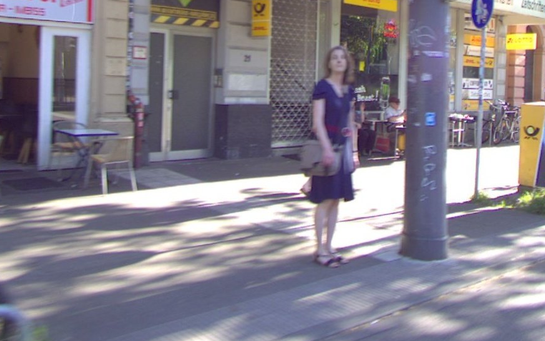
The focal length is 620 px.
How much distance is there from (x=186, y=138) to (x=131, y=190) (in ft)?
9.43

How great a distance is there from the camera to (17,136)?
34.5ft

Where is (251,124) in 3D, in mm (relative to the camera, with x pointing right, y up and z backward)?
(-385, 819, -11405)

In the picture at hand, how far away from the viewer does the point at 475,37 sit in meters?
16.4

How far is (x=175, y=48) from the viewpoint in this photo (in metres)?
10.6

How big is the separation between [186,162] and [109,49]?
91.9 inches

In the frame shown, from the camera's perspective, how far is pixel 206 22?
10871 mm

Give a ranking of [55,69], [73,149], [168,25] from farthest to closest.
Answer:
[55,69], [168,25], [73,149]

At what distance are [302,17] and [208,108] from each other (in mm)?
3397

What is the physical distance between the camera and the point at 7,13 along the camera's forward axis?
8.47 metres

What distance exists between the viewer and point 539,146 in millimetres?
9292

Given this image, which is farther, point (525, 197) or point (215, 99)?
point (215, 99)

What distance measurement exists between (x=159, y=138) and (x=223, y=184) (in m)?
2.28

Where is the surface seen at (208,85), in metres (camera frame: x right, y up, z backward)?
(-1.18, 1.48, -11.26)

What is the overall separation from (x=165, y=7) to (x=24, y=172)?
3464 mm

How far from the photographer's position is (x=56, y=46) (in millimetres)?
11103

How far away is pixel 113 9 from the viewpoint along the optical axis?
9.32 metres

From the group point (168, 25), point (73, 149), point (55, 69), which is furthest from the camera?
point (55, 69)

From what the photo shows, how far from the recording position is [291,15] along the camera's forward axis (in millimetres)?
13575

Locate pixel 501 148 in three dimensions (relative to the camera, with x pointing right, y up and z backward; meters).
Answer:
(5.51, 0.52, -15.07)

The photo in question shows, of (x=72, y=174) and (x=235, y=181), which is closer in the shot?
(x=72, y=174)

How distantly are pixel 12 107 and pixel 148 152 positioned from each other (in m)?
2.77

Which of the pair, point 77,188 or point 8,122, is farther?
point 8,122
